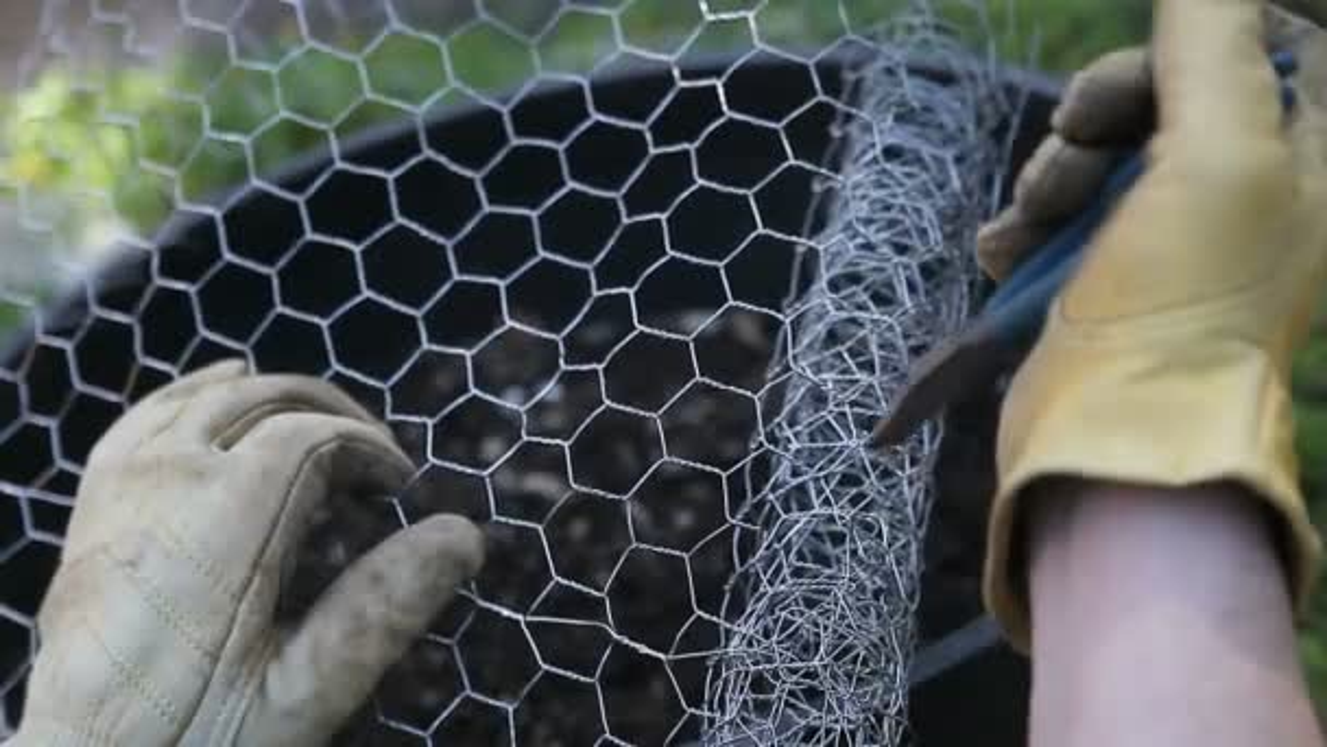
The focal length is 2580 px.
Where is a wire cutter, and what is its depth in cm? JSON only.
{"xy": [1020, 306], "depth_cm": 81.2}
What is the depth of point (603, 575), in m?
1.076
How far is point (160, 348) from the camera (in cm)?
109.3
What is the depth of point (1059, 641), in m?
0.753
